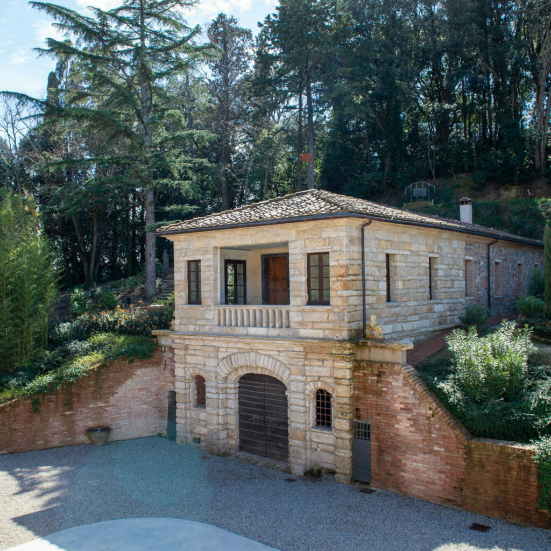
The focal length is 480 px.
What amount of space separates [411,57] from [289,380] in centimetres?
3150

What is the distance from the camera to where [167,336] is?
1688 cm

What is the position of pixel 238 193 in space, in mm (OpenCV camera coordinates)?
(-2889, -6297, 37156)

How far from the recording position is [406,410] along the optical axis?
11305 millimetres

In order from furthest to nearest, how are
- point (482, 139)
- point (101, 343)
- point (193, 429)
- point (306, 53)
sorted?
point (482, 139) → point (306, 53) → point (101, 343) → point (193, 429)

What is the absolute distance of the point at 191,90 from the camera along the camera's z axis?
25.4 m

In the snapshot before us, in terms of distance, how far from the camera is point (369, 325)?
12117 mm

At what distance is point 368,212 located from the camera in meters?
12.8

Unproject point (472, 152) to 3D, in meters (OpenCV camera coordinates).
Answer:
(14.72, -9.24, 36.00)

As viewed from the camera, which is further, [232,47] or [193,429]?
[232,47]

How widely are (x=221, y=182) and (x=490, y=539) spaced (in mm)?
29528

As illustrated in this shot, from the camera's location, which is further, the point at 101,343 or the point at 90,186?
the point at 90,186

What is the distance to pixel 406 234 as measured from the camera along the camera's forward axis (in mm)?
14328

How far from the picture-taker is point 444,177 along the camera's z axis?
1460 inches

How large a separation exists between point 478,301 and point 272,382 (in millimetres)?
9186

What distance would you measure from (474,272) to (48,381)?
15652 millimetres

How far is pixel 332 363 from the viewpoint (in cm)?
1240

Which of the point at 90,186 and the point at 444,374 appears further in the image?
the point at 90,186

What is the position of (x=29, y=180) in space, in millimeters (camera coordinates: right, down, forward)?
(-17443, -6744, 34156)

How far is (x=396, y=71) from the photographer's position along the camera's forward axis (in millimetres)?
34594

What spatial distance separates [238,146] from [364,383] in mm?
27703

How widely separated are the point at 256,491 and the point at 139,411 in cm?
657

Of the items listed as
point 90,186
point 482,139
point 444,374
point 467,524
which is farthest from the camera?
point 482,139
